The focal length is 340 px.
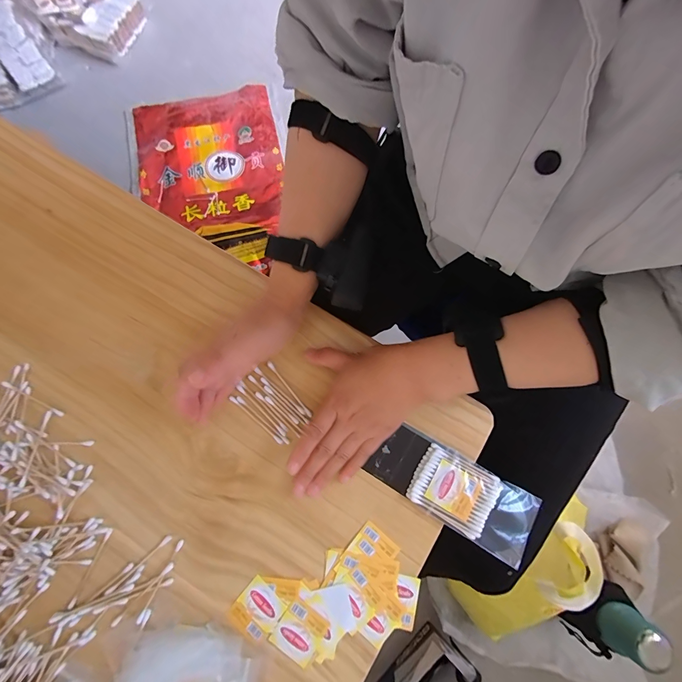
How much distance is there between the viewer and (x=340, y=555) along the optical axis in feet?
1.056

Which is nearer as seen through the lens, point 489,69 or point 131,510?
point 489,69

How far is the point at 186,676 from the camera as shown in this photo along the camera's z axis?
0.285m

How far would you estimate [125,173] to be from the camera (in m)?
1.068

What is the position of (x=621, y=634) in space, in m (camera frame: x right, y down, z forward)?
(0.476, 0.497, 0.582)

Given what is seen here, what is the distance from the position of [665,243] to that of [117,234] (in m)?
0.491

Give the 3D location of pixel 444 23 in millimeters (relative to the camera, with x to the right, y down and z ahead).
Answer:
(49, -150, 162)

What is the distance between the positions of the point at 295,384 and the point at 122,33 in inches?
54.85

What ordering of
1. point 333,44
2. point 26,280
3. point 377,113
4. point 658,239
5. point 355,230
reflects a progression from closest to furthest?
point 658,239, point 333,44, point 377,113, point 355,230, point 26,280

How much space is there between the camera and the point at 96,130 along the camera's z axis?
1023 millimetres

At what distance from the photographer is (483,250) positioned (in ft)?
0.769

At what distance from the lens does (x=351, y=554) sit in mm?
321

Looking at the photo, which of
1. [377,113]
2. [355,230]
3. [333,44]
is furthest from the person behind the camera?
[355,230]

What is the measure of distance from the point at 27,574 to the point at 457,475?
1.333 ft

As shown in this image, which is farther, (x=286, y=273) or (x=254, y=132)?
(x=254, y=132)

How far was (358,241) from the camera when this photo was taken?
0.304 metres

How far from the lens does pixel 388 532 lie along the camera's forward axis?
1.073 ft

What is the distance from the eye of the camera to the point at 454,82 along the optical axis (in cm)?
17.1

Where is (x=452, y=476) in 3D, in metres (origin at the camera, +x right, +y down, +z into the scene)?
(0.107, 0.130, 0.330)

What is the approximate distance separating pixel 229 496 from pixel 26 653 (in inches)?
8.34

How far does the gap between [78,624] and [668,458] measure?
1.204 m

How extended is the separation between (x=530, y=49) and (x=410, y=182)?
0.186m

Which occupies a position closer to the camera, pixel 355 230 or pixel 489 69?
pixel 489 69
